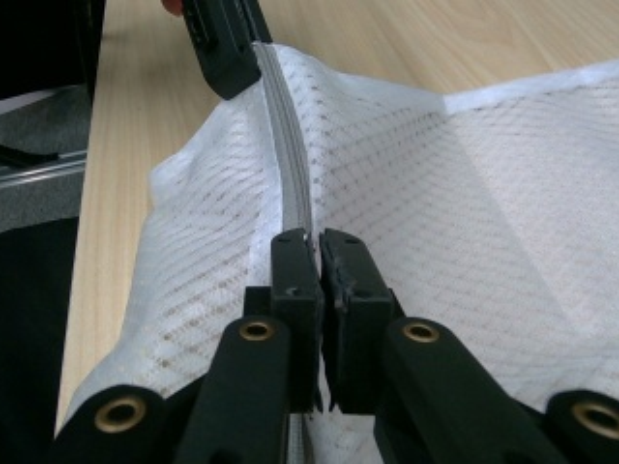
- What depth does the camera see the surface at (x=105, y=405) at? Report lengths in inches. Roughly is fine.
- I'd say 2 in.
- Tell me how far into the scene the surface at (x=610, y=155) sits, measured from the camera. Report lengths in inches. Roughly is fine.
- That's 8 in.
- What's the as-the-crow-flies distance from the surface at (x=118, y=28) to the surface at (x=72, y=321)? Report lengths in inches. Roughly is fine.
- The distance is about 10 in.
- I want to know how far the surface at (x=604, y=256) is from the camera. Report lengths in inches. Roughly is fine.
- 7 in, roughly.
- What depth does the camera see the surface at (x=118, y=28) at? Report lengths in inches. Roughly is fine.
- It's about 12 in away.
